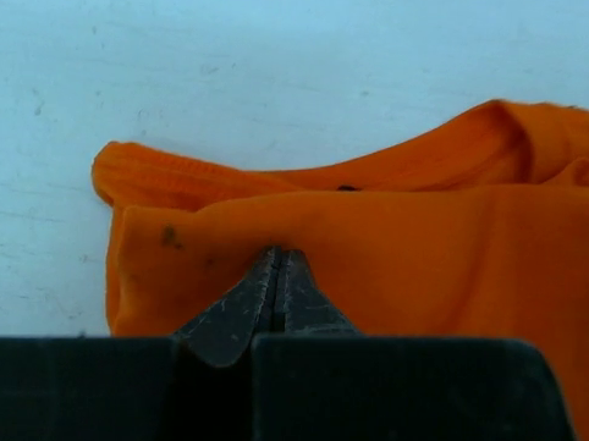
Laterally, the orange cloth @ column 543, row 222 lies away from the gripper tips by nine centimetres right.
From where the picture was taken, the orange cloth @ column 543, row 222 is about seventeen centimetres away.
